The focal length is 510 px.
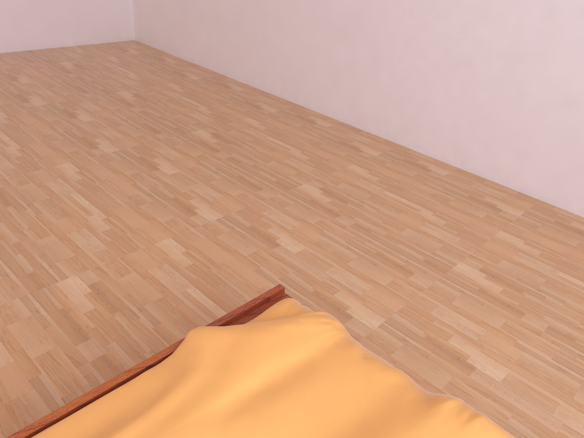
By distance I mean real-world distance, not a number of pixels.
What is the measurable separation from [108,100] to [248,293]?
2.03 metres

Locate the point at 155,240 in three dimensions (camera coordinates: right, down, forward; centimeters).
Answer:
(-51, 8, 188)

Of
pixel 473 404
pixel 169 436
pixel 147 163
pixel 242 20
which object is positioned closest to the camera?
pixel 169 436

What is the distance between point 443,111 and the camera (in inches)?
106

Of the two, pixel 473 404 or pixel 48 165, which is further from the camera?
pixel 48 165

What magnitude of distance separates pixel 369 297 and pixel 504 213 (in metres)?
0.99

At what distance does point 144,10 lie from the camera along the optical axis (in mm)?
4306

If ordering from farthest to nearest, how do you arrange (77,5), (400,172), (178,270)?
(77,5) → (400,172) → (178,270)

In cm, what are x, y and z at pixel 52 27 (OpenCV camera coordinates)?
(-190, -152, 401)

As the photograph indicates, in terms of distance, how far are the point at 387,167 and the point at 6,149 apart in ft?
6.19

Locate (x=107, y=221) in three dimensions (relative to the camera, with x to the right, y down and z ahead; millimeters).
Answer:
(-718, 10, 1967)

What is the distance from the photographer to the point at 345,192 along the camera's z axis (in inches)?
93.1

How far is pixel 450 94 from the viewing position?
2632 millimetres

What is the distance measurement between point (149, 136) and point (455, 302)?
5.93ft

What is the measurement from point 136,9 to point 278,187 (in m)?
2.94

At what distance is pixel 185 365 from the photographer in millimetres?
972

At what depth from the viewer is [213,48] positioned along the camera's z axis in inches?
151

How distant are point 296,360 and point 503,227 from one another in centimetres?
153

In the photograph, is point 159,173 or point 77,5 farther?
point 77,5

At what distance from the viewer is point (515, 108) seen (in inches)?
95.6

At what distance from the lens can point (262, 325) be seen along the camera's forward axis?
1.07 meters

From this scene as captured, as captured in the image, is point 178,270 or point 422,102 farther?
point 422,102

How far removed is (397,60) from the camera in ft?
9.14
